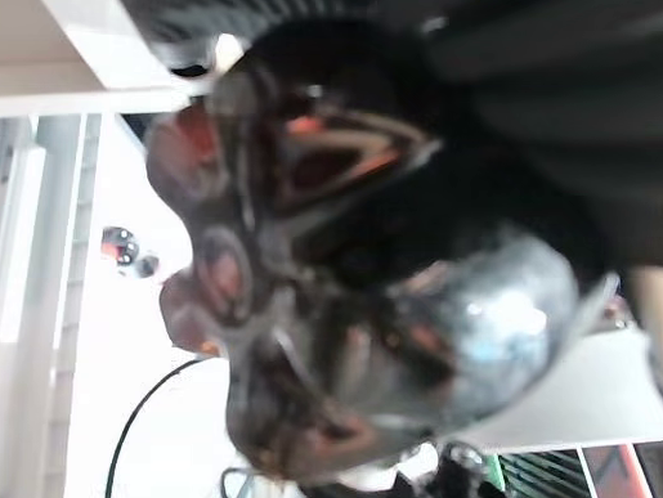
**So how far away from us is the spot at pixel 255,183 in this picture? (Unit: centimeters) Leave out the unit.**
8.3

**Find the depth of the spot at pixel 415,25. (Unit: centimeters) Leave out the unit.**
6.0

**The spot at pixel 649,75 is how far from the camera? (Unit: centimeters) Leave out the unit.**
4.8

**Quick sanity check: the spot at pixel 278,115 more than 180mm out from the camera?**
Nope

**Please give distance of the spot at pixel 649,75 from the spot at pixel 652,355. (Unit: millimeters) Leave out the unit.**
61

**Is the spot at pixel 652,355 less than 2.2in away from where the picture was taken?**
Nope

